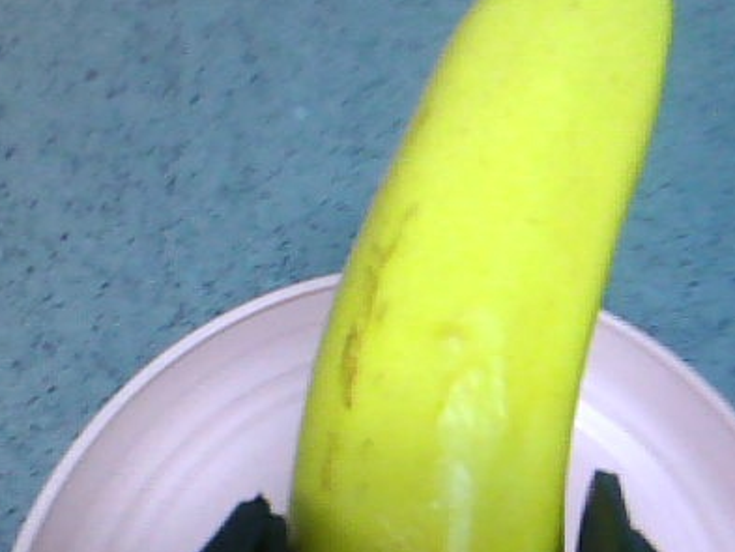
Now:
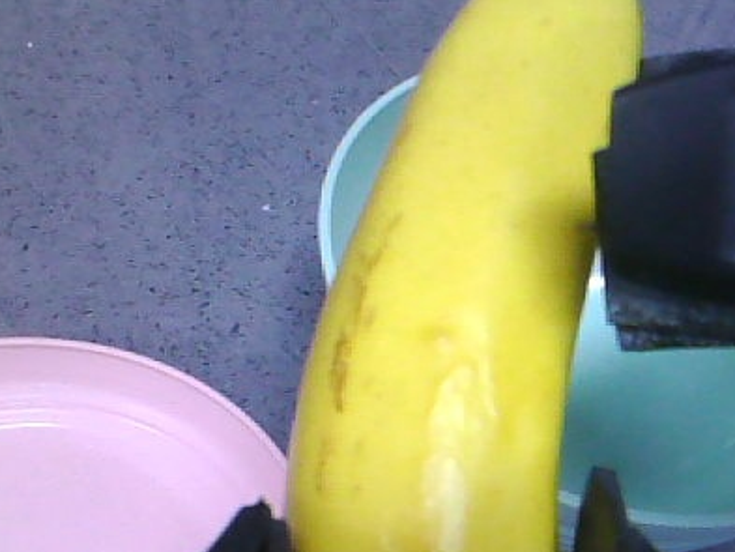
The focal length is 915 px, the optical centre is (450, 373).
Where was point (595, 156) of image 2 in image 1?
moved
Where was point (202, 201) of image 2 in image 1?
[703, 155]
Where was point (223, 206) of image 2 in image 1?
[725, 168]
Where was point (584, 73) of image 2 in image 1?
moved
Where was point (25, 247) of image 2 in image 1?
hidden
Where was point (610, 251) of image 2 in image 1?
moved
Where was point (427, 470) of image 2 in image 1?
moved
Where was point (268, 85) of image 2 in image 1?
out of view
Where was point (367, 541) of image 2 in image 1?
moved
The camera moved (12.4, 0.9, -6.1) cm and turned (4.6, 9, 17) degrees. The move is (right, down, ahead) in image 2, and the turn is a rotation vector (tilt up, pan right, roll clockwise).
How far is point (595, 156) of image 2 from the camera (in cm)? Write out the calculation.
Same point in image 1: it moved, so can't triangulate
Estimated depth ≈ 10.9 cm
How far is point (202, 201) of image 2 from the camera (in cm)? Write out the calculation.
Same point in image 1: (703, 155)
Lens distortion: small
Without the rotation = (703, 155) rotated by (-4.6, -9, -17) degrees = (492, 194)
Shift in x = 492 − 202 = 290 px
Pixels from centre = 492 − 450 = 42 px
Depth = (focal length × move right − pixels from centre × move ahead) ÷ shift = (915 × 12.4 − 42 × (-6.1)) ÷ 290 = (11346 − (-256.2)) ÷ 290 = 11602.2 ÷ 290 = 40.0 cm
